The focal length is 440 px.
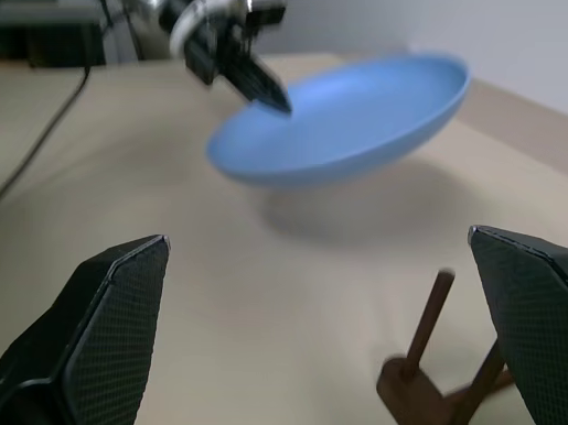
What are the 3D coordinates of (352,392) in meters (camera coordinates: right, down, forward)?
(0.040, 0.105, 0.250)

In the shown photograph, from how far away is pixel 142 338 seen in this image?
81 mm

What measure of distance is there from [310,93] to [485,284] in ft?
1.194

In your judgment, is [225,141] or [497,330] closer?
[497,330]

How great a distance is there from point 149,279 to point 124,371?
21mm

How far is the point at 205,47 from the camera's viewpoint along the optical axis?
1.189 ft

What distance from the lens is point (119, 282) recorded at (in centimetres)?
7.2

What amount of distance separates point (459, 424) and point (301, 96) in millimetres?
322

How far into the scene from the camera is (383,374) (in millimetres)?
244

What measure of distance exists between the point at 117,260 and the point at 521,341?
76 millimetres

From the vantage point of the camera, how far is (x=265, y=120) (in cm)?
41.6

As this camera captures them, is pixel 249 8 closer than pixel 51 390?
No

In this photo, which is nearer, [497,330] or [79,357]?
[79,357]

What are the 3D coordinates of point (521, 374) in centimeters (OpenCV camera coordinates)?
(4.5, 3.1, 8.1)

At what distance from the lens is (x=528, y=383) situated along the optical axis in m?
0.078

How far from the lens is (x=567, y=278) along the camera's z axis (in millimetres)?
70

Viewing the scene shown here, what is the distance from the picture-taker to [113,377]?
6.7cm

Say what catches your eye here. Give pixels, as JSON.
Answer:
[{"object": "blue plate", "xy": [350, 117]}]
